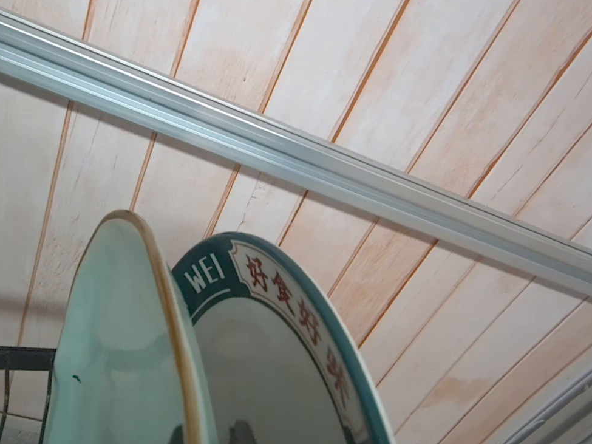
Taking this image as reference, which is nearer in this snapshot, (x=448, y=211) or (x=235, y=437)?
(x=235, y=437)

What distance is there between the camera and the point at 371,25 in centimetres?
31.6

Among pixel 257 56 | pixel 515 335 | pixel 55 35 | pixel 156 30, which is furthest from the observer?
pixel 515 335

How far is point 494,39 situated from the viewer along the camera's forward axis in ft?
1.13

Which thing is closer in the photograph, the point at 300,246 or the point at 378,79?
the point at 378,79

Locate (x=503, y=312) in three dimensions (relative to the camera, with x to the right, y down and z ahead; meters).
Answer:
(0.211, 0.090, 0.495)

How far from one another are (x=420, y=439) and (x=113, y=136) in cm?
52.5

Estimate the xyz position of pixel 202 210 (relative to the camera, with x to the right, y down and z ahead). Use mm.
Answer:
(-86, -10, 356)

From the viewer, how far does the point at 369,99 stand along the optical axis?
0.34m

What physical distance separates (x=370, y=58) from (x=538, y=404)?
48.4cm

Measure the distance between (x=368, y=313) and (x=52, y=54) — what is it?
372mm

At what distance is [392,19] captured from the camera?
0.32 metres

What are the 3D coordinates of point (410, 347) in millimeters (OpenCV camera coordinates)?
(120, 132, 497)

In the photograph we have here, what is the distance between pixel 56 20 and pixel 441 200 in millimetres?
316

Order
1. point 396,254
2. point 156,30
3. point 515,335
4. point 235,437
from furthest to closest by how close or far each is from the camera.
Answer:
1. point 515,335
2. point 396,254
3. point 156,30
4. point 235,437

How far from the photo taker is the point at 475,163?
39.5cm

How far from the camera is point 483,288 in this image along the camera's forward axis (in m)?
0.47

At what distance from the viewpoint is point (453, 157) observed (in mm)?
387

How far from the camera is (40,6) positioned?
251 mm

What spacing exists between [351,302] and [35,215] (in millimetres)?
319

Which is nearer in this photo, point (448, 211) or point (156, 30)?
point (156, 30)

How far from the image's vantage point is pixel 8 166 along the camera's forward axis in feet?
0.96

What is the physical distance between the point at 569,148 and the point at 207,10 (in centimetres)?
32.6
